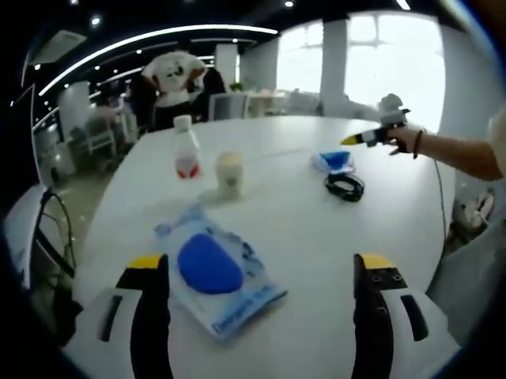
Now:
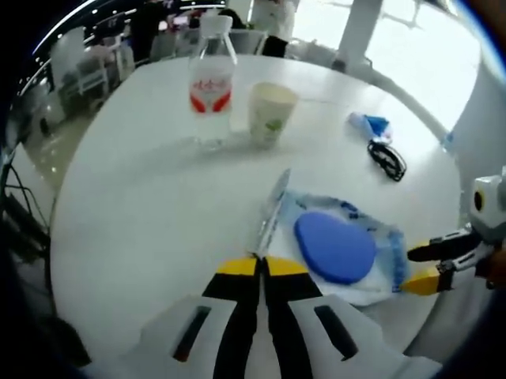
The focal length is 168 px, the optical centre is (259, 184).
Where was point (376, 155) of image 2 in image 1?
[330, 185]
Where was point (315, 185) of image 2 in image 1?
[265, 218]
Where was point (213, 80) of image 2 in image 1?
[186, 157]
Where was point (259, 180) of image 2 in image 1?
[224, 218]
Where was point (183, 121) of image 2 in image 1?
[177, 184]
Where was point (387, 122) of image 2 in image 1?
[348, 154]
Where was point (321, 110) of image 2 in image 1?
[284, 160]
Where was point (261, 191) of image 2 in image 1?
[224, 225]
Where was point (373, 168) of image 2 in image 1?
[327, 197]
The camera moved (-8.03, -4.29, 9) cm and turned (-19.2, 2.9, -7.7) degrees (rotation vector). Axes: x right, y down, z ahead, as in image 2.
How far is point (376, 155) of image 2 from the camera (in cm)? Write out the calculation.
Match in image 1: (330, 185)
Lens distortion: too large to triangulate
Estimated depth ≈ 27.0 cm
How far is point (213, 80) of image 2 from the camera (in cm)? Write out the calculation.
Match in image 1: (186, 157)
Lens distortion: too large to triangulate
Estimated depth ≈ 14.0 cm
